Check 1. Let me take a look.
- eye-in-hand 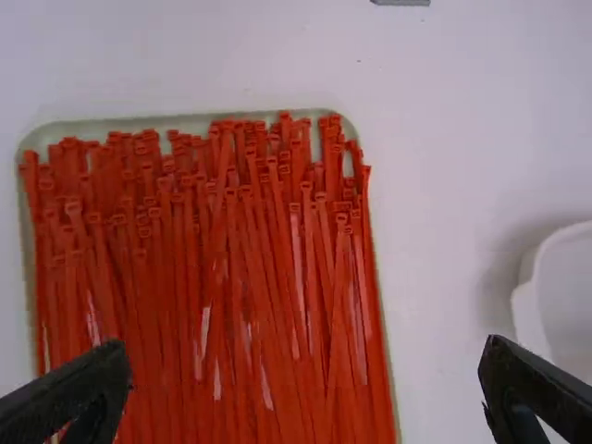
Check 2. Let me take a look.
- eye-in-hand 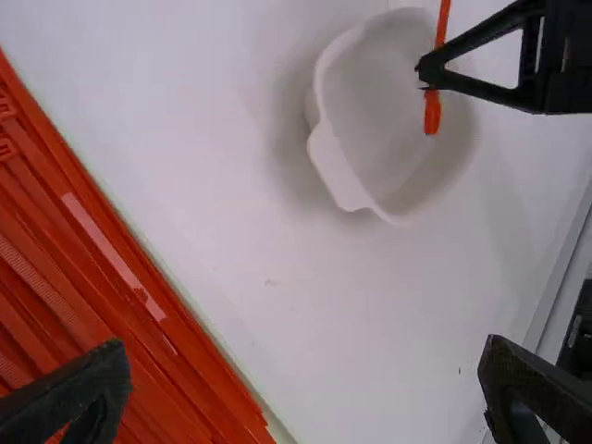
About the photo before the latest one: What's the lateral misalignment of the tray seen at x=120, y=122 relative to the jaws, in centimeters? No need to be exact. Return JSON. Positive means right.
{"right_cm": -14}

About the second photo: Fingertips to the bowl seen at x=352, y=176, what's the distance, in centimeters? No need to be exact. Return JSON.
{"result_cm": 16}

